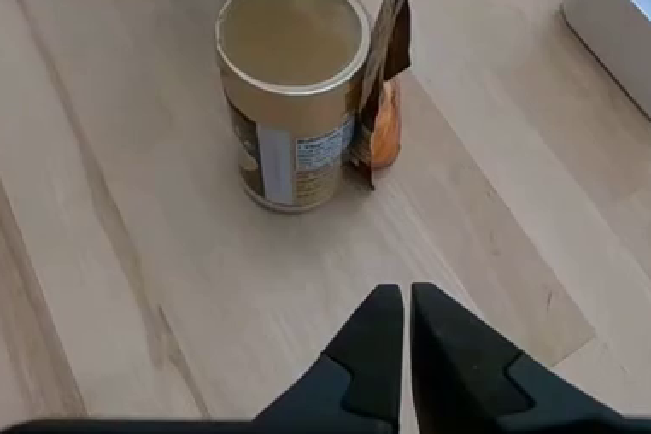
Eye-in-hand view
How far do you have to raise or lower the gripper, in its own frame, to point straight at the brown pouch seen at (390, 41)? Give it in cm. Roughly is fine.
up: 4 centimetres
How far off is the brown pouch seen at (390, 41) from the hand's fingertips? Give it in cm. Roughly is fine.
approx. 13 centimetres
